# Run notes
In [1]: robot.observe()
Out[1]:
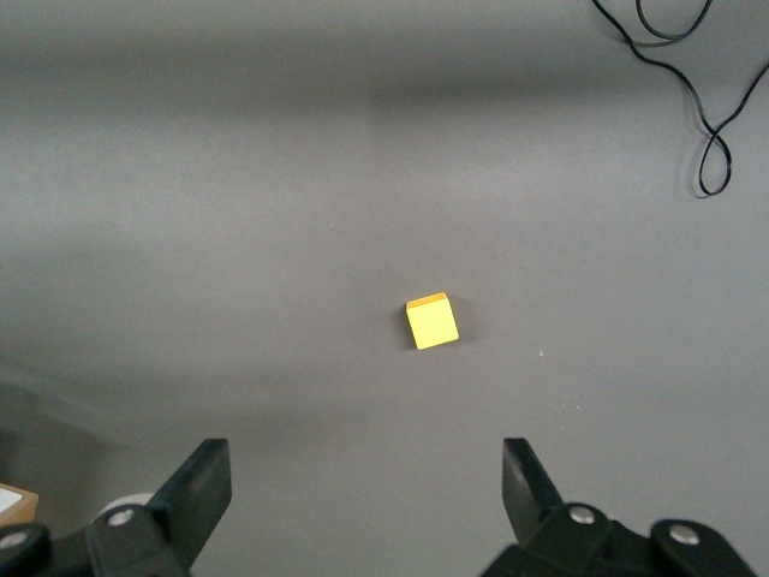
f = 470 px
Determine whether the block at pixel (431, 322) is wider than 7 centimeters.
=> no
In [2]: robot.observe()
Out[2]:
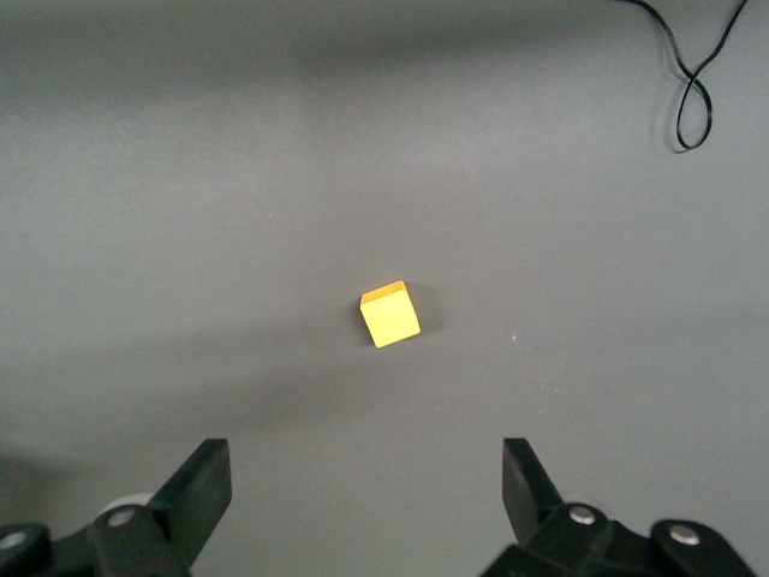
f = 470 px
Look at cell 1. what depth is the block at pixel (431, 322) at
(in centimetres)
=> 54.2 centimeters
